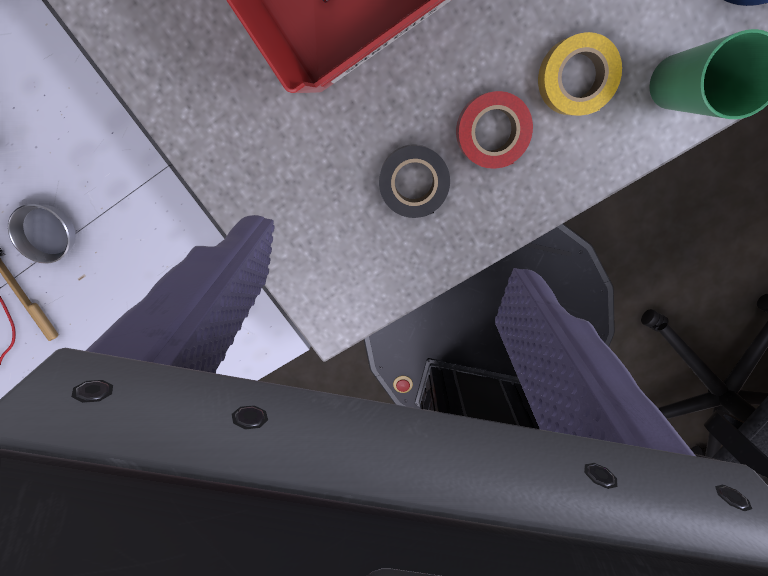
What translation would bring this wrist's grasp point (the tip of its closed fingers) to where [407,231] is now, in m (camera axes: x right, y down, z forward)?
(0.020, -0.048, 0.280)

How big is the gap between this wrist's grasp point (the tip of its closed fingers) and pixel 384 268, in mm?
293

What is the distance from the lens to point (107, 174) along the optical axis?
1.802 feet

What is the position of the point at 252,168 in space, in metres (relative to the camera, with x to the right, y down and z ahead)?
(-0.119, -0.108, 0.448)

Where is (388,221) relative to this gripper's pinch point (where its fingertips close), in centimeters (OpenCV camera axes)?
(0.2, -5.7, 27.7)

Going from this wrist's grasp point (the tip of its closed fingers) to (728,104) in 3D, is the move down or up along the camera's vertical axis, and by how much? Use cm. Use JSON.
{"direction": "up", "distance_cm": 13.4}

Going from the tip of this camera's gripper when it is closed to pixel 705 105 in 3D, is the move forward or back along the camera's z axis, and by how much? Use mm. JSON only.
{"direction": "forward", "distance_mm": 163}

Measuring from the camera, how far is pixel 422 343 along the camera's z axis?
1.17 m

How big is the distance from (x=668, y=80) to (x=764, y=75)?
61 mm

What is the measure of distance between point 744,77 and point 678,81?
0.163 feet

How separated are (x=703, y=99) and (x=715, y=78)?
3.22 inches

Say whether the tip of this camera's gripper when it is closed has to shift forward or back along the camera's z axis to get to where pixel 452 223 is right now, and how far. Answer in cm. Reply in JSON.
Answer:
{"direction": "forward", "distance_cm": 27.7}

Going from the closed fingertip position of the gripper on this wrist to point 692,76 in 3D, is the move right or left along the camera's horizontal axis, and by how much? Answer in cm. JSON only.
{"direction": "right", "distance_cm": 21.7}

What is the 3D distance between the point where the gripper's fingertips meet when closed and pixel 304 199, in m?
0.29

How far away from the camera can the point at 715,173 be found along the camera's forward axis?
4.182ft

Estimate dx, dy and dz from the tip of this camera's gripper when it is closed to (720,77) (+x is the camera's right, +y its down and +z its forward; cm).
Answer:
(26.7, -16.3, 21.0)

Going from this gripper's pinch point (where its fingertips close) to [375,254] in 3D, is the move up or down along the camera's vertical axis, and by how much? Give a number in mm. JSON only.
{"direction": "up", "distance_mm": 26}

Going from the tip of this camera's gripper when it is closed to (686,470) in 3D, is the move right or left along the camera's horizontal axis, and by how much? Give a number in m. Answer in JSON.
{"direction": "right", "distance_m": 0.045}

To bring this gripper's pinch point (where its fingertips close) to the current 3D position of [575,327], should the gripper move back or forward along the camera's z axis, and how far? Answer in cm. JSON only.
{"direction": "back", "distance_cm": 4.2}

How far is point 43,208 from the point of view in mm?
544
